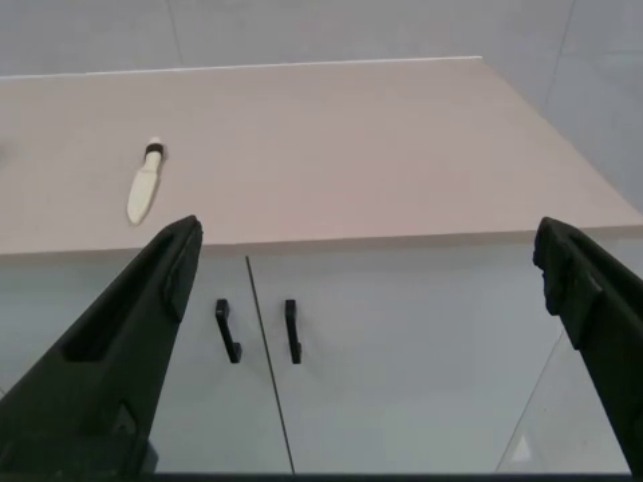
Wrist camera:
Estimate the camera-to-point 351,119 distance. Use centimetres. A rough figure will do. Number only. 66
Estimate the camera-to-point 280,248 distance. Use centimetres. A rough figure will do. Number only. 45
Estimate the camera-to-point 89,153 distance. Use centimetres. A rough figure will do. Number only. 61
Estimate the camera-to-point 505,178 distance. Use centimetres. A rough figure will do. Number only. 52
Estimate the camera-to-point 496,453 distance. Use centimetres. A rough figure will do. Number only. 81
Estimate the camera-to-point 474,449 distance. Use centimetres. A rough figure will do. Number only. 80
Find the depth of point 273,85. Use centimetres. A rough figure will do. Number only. 78
